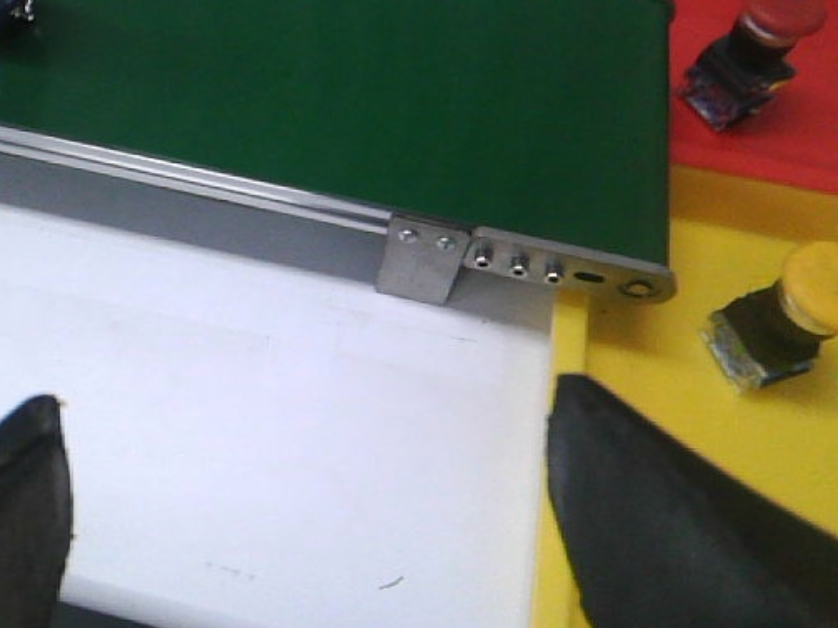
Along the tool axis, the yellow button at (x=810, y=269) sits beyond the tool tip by 0.185 meters.
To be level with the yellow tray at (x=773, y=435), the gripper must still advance 0.198 meters.
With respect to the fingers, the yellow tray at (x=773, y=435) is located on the right.
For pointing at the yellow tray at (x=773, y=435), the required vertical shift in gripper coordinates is down.
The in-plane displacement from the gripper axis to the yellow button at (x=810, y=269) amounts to 0.192 meters right and 0.054 meters down.
